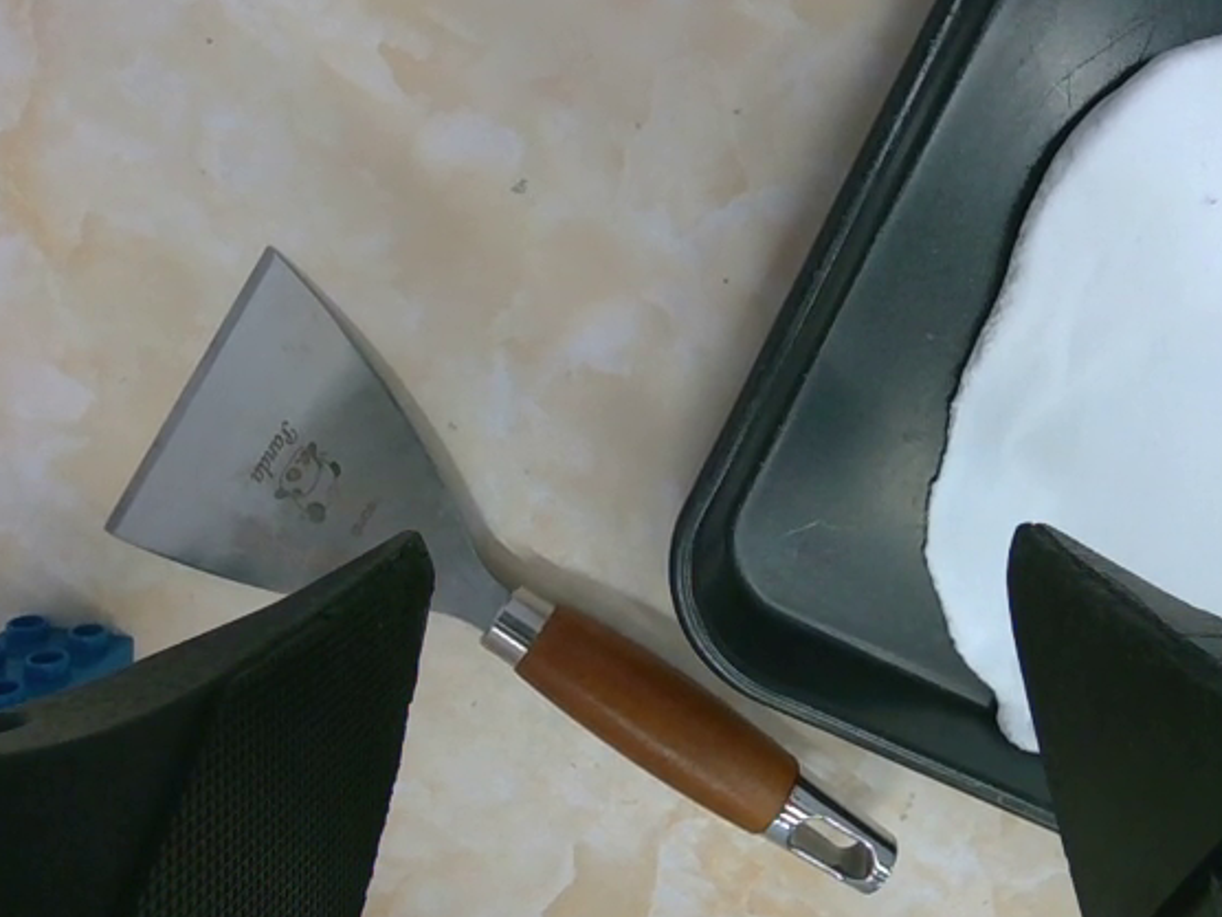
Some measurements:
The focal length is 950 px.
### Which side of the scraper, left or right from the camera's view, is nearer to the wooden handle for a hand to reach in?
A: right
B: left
A: right

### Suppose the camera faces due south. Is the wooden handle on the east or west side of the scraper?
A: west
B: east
A: west

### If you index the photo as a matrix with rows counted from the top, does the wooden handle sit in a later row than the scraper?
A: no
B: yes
B: yes

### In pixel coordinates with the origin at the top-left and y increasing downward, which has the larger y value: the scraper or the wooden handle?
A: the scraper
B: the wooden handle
B: the wooden handle

